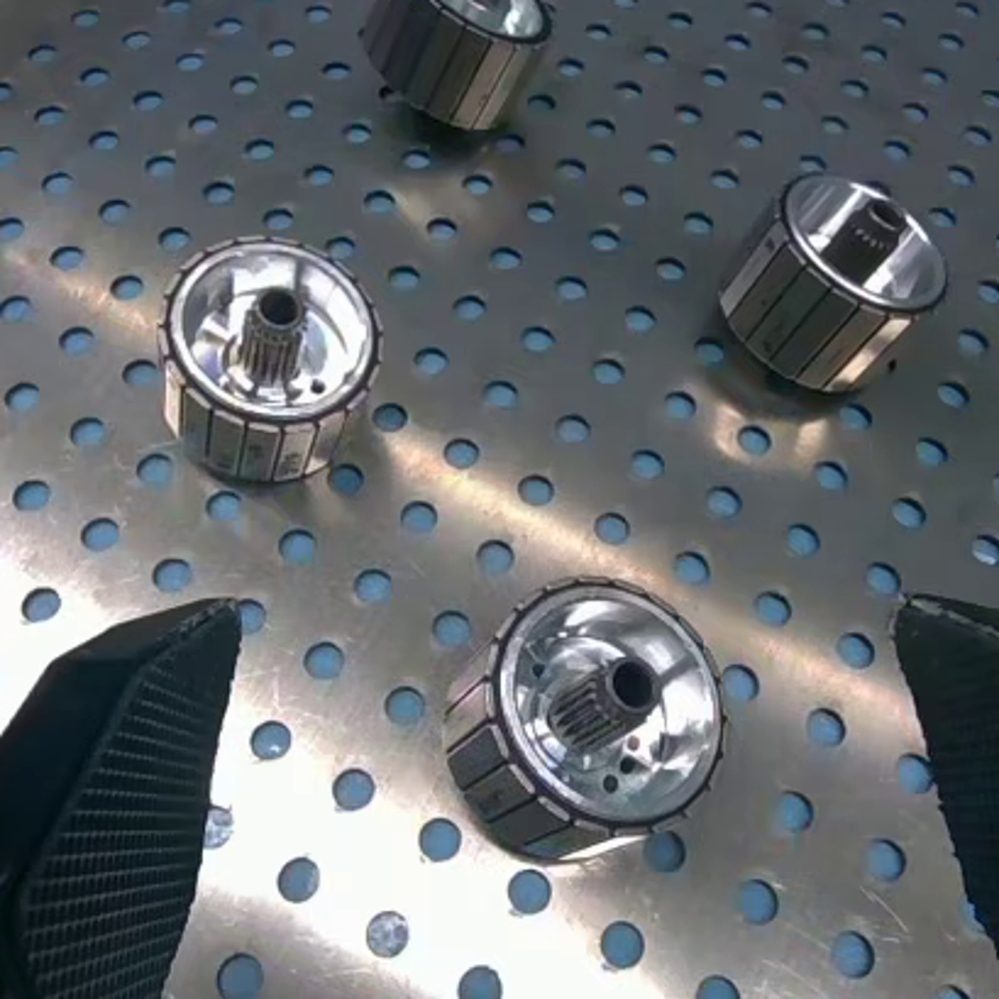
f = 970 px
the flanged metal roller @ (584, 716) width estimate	5cm
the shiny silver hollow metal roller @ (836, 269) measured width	4cm
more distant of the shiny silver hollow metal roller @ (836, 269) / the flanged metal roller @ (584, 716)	the shiny silver hollow metal roller
